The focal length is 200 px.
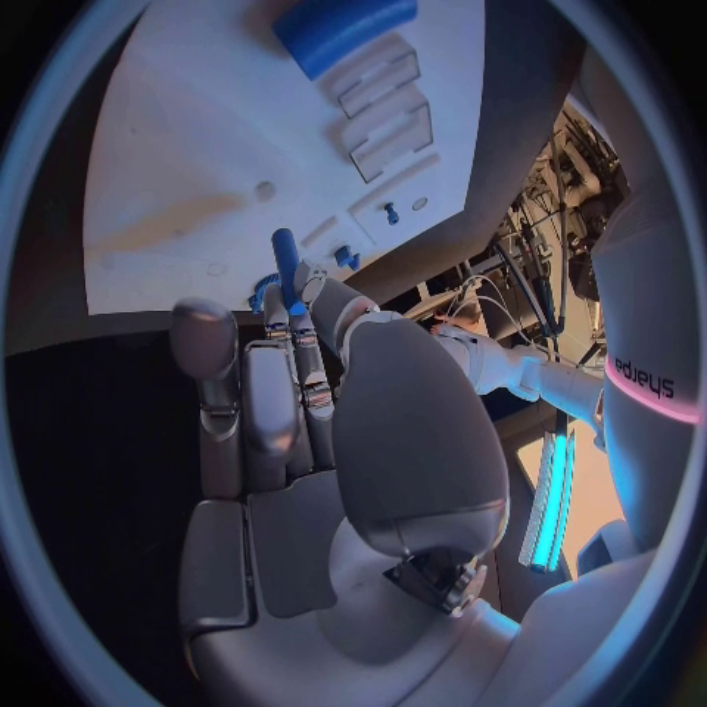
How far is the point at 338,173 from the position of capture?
15.1cm

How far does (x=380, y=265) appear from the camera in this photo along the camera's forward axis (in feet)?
1.31

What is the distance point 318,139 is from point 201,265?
15.7 cm

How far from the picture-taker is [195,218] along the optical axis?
121mm

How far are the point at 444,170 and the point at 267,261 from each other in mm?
232

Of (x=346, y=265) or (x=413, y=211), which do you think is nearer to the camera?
(x=413, y=211)

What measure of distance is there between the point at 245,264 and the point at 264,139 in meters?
0.14

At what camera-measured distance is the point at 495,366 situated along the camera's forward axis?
36.7 cm

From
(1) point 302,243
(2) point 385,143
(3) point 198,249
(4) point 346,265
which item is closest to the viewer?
(2) point 385,143

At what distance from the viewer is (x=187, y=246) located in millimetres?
140

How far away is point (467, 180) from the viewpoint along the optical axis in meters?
0.21

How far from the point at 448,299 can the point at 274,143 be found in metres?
1.63

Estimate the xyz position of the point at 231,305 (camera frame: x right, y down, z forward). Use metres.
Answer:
(-0.182, -0.059, 0.278)

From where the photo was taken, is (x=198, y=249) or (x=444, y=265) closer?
(x=198, y=249)

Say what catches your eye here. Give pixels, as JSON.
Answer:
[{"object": "board", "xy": [192, 164]}, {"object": "peg", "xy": [283, 261]}]

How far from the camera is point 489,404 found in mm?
2660

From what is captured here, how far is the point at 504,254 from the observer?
0.52 metres

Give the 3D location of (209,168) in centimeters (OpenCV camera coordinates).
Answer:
(-9.5, -10.1, 9.4)
